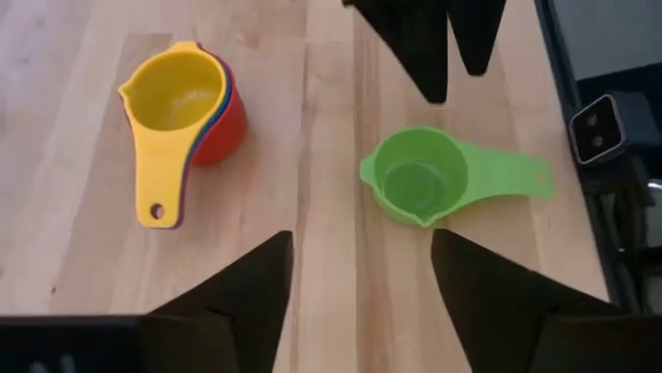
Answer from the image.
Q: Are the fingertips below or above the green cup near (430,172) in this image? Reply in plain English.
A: The fingertips appear below the green cup near (430,172) in the image.
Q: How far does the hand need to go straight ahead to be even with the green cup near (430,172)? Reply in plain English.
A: Looking down the gripper's axis, the fingertips are behind the green cup near (430,172) by 16.9 centimetres.
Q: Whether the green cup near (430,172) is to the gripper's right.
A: yes
